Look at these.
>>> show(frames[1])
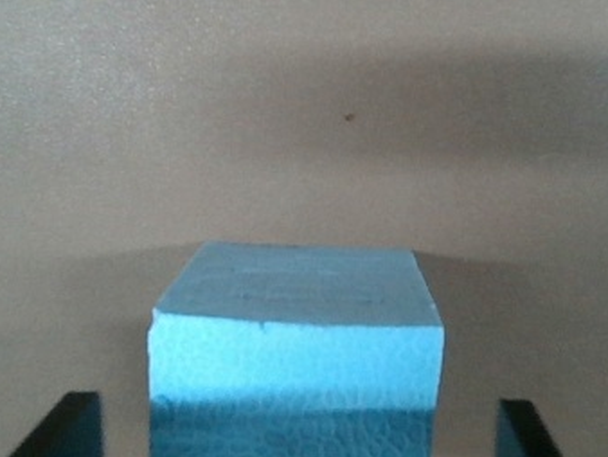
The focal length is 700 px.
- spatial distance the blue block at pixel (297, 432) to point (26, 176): 4.2 inches
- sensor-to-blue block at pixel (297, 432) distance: 5.6 inches
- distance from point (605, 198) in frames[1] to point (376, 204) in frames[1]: 2.6 inches
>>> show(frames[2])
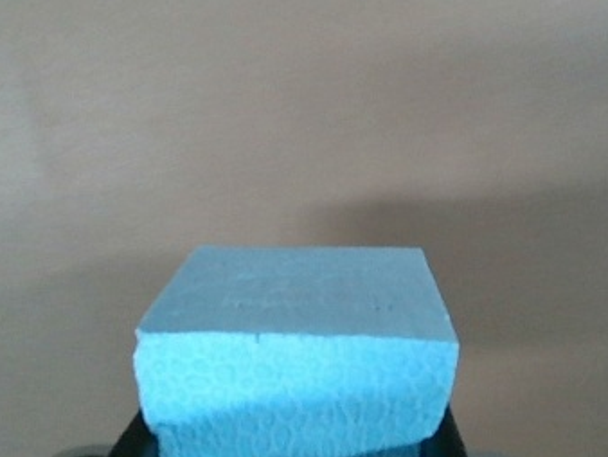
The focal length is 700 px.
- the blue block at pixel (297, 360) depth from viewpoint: 5.0 inches
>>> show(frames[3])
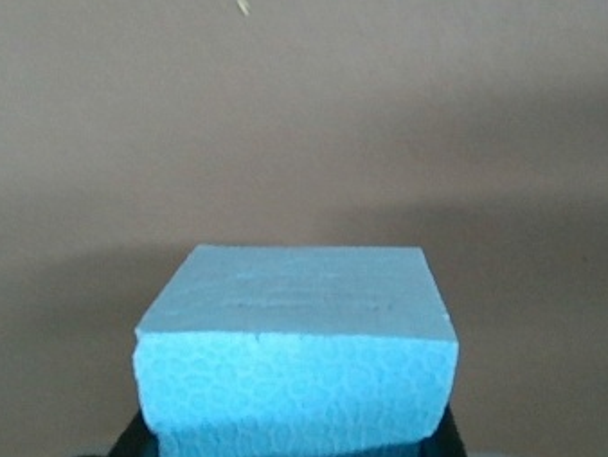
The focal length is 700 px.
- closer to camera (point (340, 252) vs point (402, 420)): point (402, 420)
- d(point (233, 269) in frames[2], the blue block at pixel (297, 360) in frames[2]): 1.6 inches
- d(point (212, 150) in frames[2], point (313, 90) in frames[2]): 1.7 inches
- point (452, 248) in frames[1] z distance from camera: 7.7 inches
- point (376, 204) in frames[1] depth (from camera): 7.7 inches
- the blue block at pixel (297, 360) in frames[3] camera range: 5.1 inches
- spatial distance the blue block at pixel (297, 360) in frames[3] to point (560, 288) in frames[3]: 8.5 inches
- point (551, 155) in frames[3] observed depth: 11.8 inches
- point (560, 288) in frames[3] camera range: 12.2 inches
